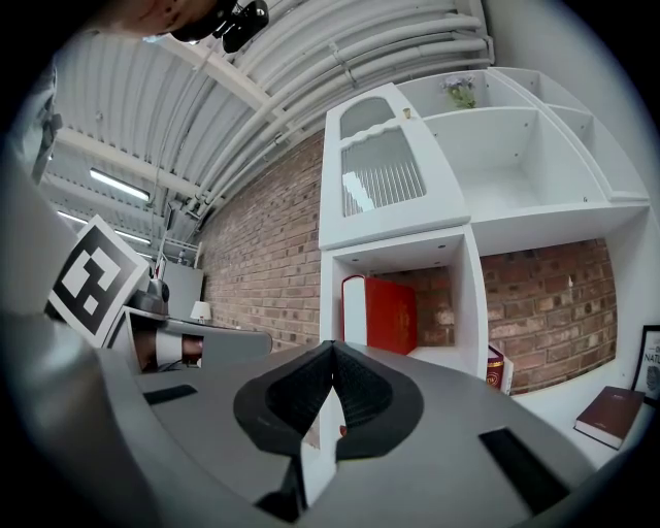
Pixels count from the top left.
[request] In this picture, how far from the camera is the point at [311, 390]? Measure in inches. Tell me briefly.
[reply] The camera is separated from the point at [311, 390] by 3.0 in.
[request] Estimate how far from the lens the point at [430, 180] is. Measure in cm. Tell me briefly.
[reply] Relative to the camera, the point at [430, 180] sits at a depth of 24.0 cm.
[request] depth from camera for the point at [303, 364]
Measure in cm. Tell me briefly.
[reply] Looking through the camera, the point at [303, 364] is about 7.4 cm away.
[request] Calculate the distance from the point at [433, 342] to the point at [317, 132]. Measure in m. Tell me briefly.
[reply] The Euclidean distance from the point at [433, 342] to the point at [317, 132] measures 1.661 m.
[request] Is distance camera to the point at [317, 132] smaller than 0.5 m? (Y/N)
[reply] N
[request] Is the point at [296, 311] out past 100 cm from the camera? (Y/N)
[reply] N
